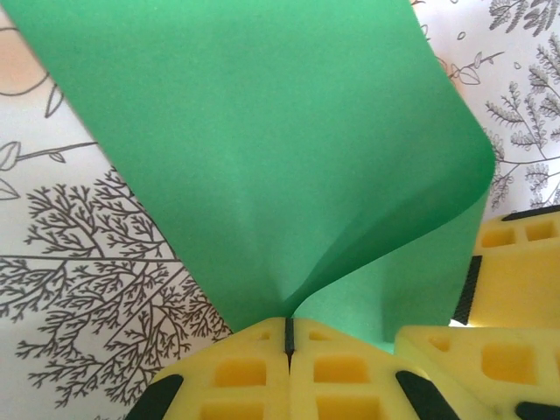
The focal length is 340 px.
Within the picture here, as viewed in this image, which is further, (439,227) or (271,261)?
(439,227)

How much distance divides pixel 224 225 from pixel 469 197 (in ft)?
0.31

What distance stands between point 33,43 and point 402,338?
10.7 centimetres

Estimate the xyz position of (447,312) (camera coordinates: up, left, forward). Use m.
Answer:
(-0.036, -0.058, 0.119)

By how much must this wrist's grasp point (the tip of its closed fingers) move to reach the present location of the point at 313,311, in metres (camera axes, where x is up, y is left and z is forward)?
(0.005, -0.007, 0.005)

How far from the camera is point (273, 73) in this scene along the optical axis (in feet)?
0.28

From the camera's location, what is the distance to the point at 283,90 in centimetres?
8.8

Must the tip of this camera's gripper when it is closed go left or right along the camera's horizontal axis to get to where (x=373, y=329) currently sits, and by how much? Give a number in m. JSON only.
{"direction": "right", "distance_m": 0.027}

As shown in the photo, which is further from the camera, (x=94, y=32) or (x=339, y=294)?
(x=339, y=294)

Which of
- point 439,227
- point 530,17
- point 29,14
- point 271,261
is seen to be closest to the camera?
point 29,14

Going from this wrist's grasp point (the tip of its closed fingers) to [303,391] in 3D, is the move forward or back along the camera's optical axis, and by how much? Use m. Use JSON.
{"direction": "back", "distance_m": 0.036}

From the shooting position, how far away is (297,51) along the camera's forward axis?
0.09 meters

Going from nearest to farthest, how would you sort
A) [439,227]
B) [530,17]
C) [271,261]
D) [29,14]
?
[29,14], [271,261], [439,227], [530,17]

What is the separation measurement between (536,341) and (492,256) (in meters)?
0.04

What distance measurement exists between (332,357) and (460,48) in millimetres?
114

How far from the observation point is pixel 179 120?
0.253ft

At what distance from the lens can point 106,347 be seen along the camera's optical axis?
0.254 ft

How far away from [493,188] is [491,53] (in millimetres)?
52

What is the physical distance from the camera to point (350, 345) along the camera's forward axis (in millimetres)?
74

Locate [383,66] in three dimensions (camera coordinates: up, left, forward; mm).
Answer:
(43, -30, 100)

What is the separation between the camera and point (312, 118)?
92mm

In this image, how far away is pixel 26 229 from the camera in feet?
0.22

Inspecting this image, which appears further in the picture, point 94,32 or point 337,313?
point 337,313

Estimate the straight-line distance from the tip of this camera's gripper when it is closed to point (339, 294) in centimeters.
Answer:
1.9

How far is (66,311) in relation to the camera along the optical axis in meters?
0.07

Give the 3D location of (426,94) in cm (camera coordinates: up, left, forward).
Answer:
(3.7, -4.6, 10.9)
